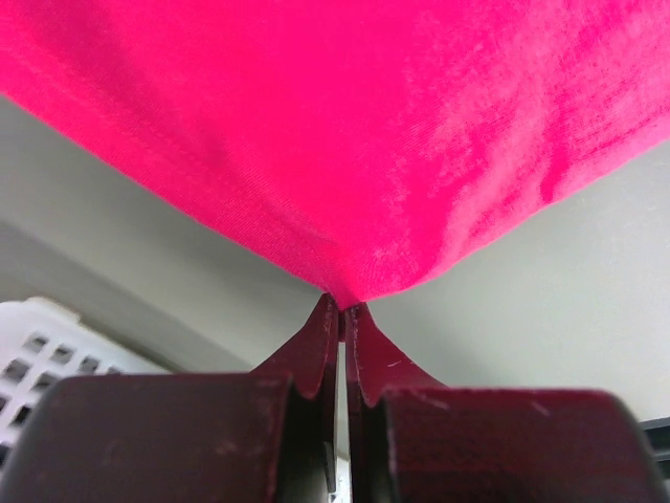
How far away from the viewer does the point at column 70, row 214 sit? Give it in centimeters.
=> about 13.8 cm
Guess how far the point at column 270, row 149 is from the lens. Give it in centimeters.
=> about 11.3 cm
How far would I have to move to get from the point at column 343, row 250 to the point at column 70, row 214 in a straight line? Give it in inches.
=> about 3.7 in
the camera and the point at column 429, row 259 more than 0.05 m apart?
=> yes
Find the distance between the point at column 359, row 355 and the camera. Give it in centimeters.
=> about 9.0 cm
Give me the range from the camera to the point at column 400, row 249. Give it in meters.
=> about 0.130 m
